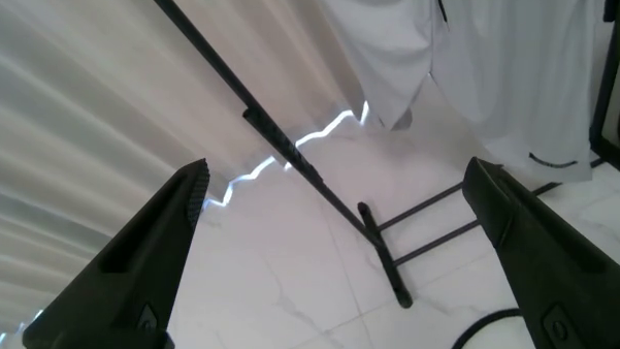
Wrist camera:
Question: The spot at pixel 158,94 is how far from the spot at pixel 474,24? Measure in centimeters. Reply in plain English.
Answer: Around 113 centimeters, point to point.

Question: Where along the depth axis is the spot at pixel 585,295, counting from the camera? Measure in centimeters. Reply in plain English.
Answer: Close to 9 centimeters.

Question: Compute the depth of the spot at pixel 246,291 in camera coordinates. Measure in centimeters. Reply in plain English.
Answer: Around 136 centimeters.

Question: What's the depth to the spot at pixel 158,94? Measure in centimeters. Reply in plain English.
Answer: I'd estimate 129 centimeters.

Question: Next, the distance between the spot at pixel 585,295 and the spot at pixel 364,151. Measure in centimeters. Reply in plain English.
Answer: About 139 centimeters apart.

